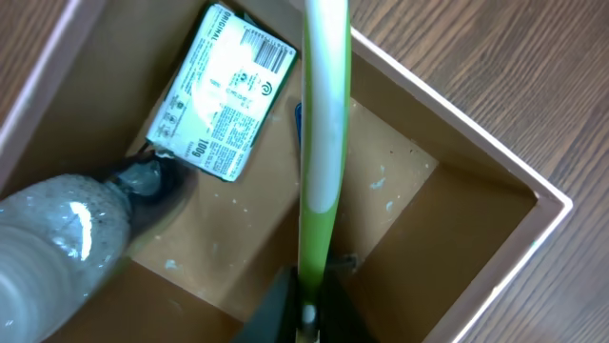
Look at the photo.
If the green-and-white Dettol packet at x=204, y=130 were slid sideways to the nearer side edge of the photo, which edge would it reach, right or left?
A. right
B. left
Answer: B
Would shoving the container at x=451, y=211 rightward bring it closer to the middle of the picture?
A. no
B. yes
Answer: A
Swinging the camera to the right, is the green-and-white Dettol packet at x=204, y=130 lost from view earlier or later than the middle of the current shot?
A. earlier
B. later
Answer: A
